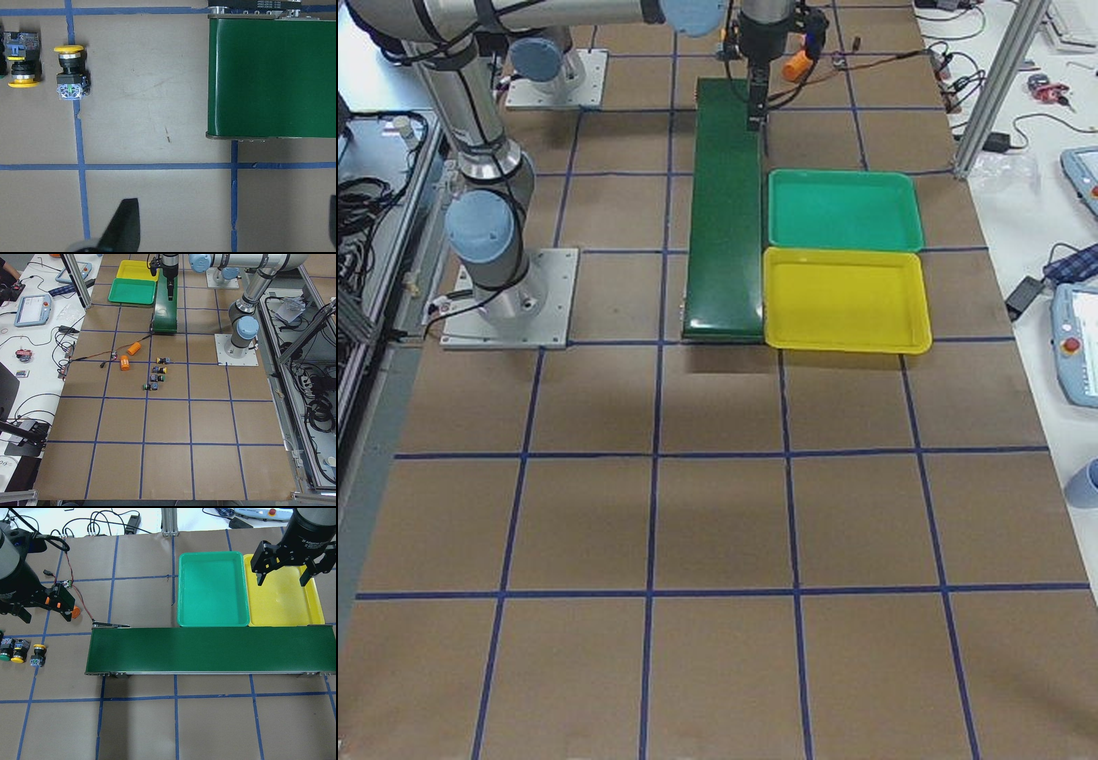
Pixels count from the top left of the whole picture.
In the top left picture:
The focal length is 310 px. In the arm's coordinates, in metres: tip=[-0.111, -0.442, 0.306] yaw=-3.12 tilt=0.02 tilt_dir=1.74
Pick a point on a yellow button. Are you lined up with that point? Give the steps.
Yellow button: at (71, 72)
Spot straight below the gripper: (217, 111)
Error right in the image ≈ -0.204 m
Error up in the image ≈ 0.050 m
Image right, in the arm's axes = (cos(yaw), sin(yaw)) = (cos(-3.12), sin(-3.12)) = (-1.000, -0.022)
Image up, in the arm's axes = (-sin(yaw), cos(yaw)) = (0.022, -1.000)
Move = error right · image right + error up · image up = -0.204 · (-1.000, -0.022) + 0.050 · (0.022, -1.000) = (0.205, -0.046) m
Target = tip + move = (-0.111, -0.442) + (0.205, -0.046) = (0.094, -0.488) m
Distance to move = √(0.205² + (-0.046)²) = 0.210 m
Lined up (within 0.02 m)? 0.210 ≥ 0.02, so no
